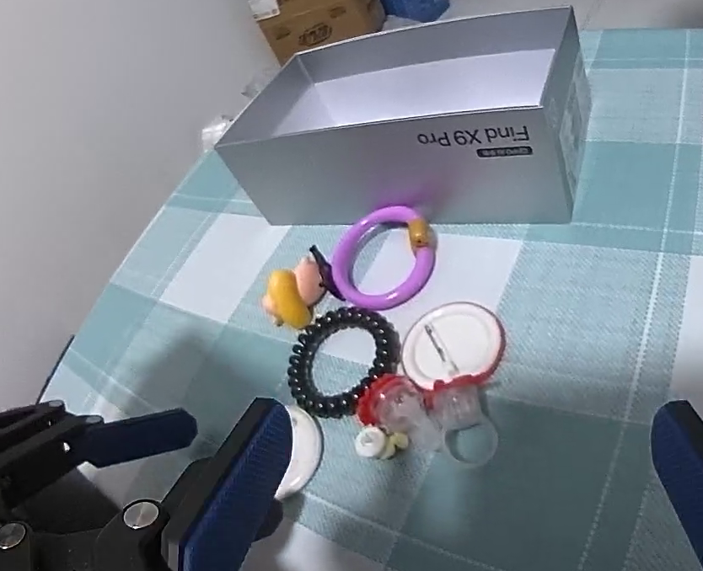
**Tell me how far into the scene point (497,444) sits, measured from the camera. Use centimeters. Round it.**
17 centimeters

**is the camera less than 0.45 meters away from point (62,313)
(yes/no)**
no

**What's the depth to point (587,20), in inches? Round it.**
42 inches

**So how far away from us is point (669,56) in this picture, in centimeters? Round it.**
25 centimeters

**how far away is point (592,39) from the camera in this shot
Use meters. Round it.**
0.30 meters

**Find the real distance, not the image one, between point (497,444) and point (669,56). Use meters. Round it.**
0.25 meters

